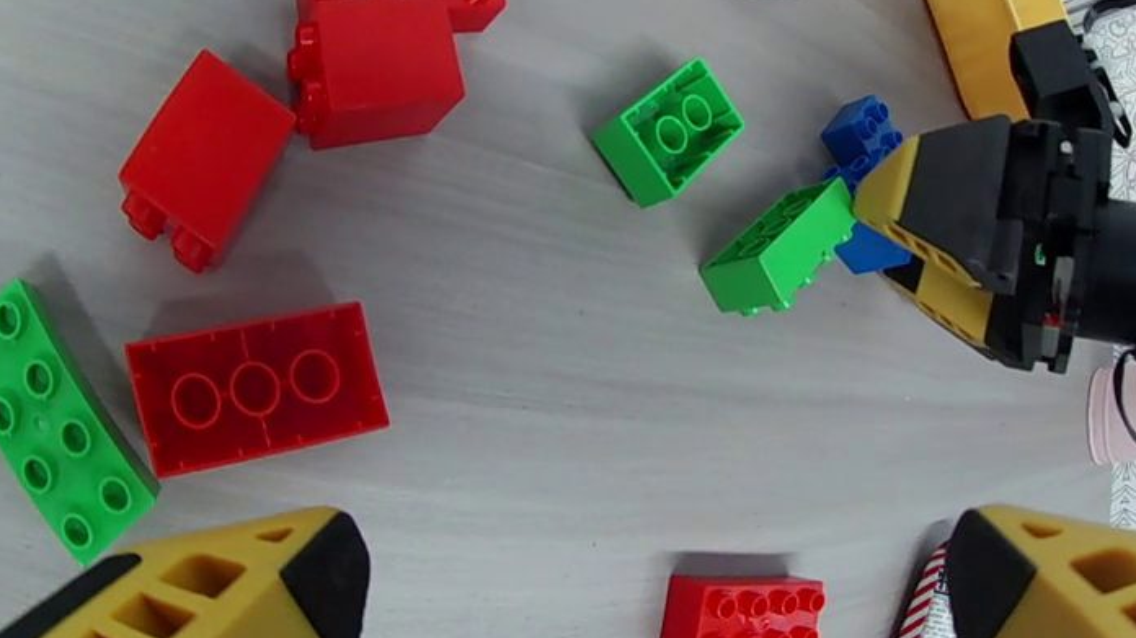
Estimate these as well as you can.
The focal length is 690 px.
Up or down in the image: which way must the green lego located at <774, 260> move to reach the green brick located at <661, 142>? -> Up.
Is the green brick located at <661, 142> narrow enough to fit between the fingers when they open to 5 cm? Return a boolean. -> True
Which horizontal direction must the green lego located at <774, 260> itself travel to be centred in the picture? -> Left.
